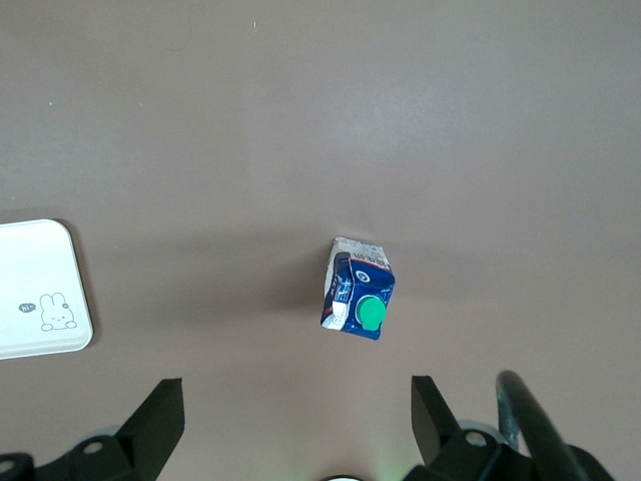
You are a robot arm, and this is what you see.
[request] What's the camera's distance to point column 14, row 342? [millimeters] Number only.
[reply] 640
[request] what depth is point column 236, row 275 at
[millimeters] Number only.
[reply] 622
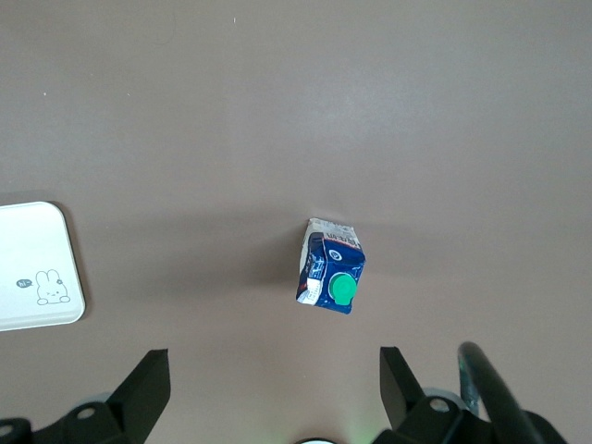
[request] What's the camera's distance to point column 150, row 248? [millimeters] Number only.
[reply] 618
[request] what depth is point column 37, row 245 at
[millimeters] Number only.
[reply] 612
